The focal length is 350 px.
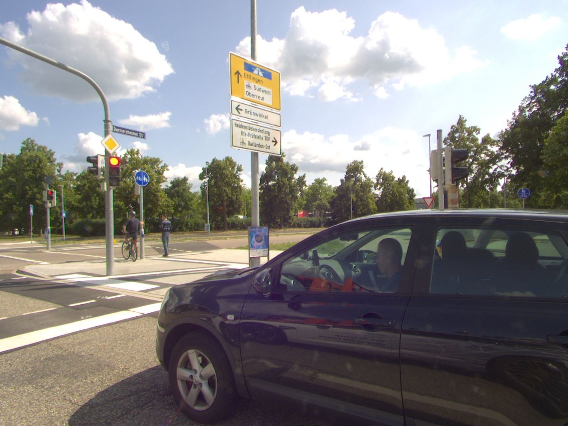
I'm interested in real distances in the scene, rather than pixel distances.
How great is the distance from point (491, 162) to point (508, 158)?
2973 mm

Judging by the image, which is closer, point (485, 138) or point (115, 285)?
point (115, 285)

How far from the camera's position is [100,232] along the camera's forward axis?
140 feet

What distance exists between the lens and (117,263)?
40.6 feet

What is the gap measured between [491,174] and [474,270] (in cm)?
3423

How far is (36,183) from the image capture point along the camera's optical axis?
162ft

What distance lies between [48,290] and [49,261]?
22.1 feet

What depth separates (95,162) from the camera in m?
9.74

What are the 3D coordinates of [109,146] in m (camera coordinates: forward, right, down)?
(9.93, -4.82, -1.78)

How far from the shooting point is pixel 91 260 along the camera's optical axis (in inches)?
555

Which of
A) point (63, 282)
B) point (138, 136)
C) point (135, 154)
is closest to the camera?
point (63, 282)

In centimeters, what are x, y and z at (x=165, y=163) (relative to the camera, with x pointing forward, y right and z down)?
(4353, -1450, -586)

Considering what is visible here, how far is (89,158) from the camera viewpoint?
970cm

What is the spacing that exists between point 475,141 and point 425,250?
127ft

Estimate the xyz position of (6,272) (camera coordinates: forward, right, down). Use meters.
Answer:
(10.80, -8.29, 1.71)

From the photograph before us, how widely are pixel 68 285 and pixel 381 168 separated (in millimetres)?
71537

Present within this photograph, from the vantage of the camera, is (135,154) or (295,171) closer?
(135,154)

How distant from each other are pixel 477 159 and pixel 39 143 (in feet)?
186

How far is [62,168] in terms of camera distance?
53.8m

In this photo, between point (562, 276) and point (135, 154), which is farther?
point (135, 154)

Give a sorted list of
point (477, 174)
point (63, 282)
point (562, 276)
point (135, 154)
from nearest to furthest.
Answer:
1. point (562, 276)
2. point (63, 282)
3. point (477, 174)
4. point (135, 154)

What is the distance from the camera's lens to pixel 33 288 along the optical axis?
823 cm

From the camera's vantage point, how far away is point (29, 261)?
13686 mm
